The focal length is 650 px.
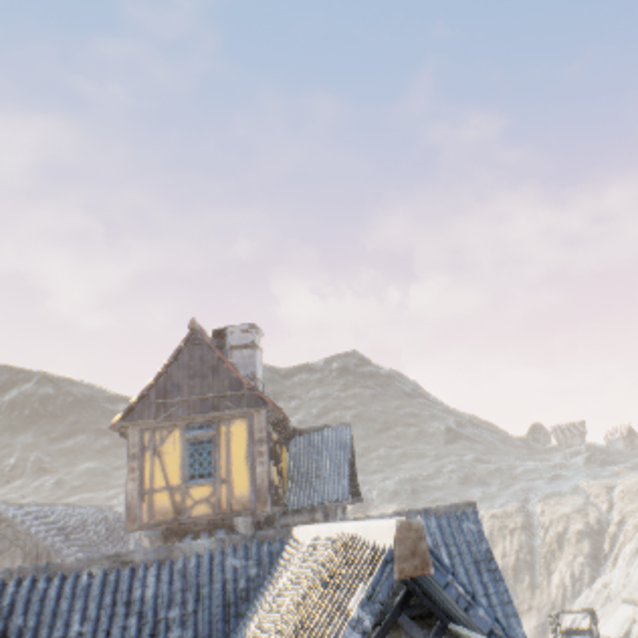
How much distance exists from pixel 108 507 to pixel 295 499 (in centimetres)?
2131

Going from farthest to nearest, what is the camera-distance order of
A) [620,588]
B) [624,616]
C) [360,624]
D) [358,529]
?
1. [620,588]
2. [624,616]
3. [358,529]
4. [360,624]

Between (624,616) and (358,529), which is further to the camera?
(624,616)

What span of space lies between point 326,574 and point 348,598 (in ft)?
3.73

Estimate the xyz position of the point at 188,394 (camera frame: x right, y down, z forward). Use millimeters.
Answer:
(-3822, 2312, 21850)

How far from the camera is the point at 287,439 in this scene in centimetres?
2642

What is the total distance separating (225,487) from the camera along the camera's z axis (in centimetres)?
2086

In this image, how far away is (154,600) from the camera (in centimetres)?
1040

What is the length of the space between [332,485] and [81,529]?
50.6 feet

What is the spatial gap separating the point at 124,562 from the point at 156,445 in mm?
10589

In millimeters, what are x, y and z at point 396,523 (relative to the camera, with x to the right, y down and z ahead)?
(500, 1216, 3944)

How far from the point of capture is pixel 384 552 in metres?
4.11

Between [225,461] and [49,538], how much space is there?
13.1 m

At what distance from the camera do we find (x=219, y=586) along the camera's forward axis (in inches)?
414

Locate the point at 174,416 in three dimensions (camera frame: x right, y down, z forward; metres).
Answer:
(-4.20, 2.97, 21.69)

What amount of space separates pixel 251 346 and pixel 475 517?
61.1ft

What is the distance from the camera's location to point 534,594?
62.1 metres

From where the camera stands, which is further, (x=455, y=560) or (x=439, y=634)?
(x=455, y=560)

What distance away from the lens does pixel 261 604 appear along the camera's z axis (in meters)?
9.20

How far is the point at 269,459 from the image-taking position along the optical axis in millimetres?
21240

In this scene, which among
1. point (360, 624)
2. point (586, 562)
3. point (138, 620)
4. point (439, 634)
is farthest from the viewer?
point (586, 562)

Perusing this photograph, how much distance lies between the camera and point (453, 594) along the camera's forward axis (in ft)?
12.8

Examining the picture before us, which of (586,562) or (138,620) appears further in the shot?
(586,562)
